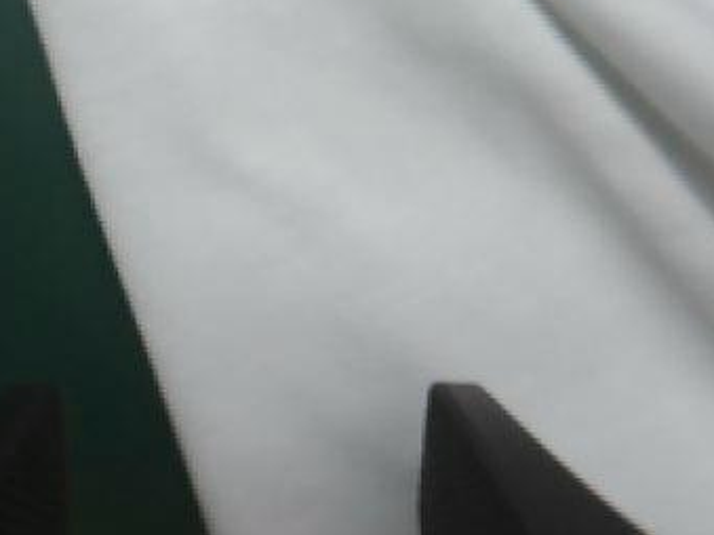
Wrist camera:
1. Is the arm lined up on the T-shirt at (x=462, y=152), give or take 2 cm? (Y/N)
N
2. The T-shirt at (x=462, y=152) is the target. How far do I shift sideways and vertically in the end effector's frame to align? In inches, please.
To center the T-shirt at (x=462, y=152) on the tool axis, the gripper moves 1.1 in right and 1.1 in up.
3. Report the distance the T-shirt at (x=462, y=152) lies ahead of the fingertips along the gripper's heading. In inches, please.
The approach-axis offset between the TCP and the T-shirt at (x=462, y=152) is 1.1 in.
